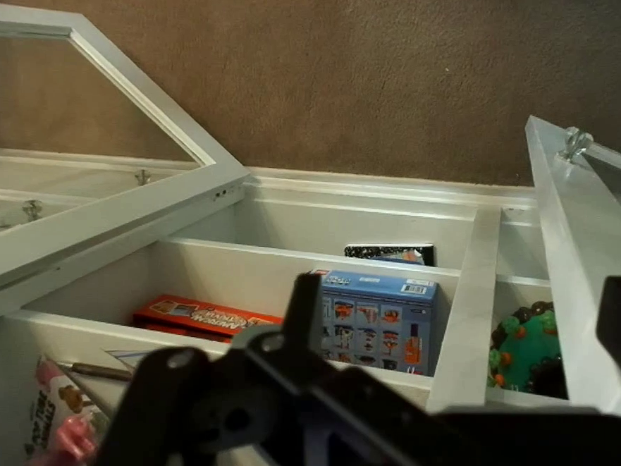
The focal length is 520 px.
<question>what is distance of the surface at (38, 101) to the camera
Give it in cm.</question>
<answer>Roughly 141.6 cm.</answer>
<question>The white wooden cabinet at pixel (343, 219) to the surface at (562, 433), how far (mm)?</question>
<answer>My estimate is 1010 mm.</answer>
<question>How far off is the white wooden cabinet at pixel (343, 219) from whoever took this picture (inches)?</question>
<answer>Somewhere near 43.1 in.</answer>
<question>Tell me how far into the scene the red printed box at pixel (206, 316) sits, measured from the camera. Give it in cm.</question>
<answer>That's 84.8 cm.</answer>
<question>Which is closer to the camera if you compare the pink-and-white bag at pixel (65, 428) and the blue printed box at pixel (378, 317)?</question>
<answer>The pink-and-white bag sits closer.</answer>
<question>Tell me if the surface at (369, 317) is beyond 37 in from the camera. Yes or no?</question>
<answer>no</answer>
